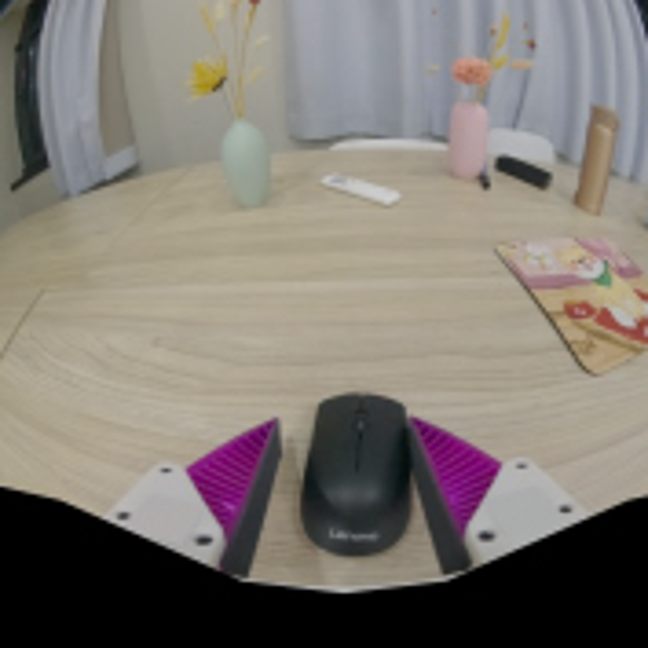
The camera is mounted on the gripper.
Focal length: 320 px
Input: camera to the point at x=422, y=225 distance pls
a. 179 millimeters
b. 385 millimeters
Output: b
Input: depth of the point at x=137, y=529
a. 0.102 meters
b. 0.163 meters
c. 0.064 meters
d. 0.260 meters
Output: c
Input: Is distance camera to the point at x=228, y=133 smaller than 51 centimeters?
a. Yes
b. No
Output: a
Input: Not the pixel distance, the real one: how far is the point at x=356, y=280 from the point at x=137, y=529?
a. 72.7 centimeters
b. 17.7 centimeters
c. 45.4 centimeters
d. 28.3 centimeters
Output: d
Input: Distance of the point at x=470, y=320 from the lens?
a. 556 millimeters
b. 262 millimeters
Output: b
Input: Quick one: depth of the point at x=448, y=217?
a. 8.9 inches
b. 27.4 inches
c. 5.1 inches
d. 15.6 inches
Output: d
